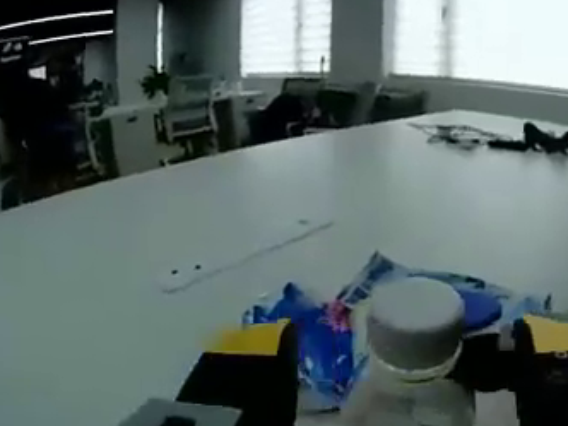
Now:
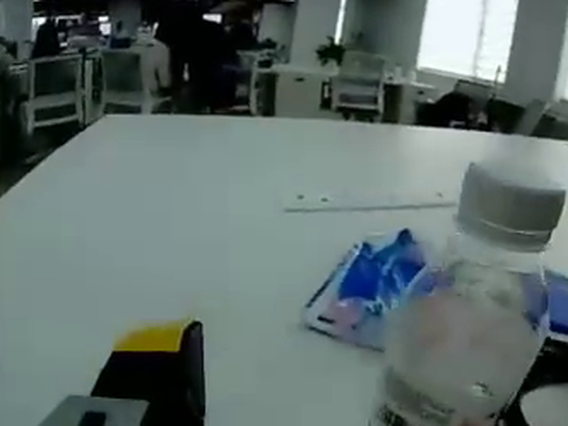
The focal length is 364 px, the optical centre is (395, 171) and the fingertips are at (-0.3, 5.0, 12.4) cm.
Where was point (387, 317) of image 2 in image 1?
[311, 384]
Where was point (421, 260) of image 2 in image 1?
[313, 307]
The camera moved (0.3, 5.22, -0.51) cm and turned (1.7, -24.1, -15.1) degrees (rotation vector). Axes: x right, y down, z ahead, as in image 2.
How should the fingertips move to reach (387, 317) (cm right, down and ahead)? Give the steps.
In image 1: (311, 384)
Lens distortion: too large to triangulate
Depth by eye ≈ 24.3 cm
Right of the camera ≈ -0.6 cm
Down from the camera ≈ 10.3 cm
Offset = (right, down, depth) - fingertips = (-0.6, 10.3, 24.3) - (-0.3, 5.0, 12.4) = (-0.3, 5.3, 11.9) cm
Would closing now pinch that exact spot? no
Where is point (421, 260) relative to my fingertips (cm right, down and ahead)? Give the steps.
In image 1: (313, 307)
Lens distortion: too large to triangulate
Depth by eye ≈ 34.9 cm
Right of the camera ≈ 2.6 cm
Down from the camera ≈ 8.8 cm
Offset = (right, down, depth) - fingertips = (2.6, 8.8, 34.9) - (-0.3, 5.0, 12.4) = (2.9, 3.8, 22.5) cm
Would closing now pinch that exact spot? no
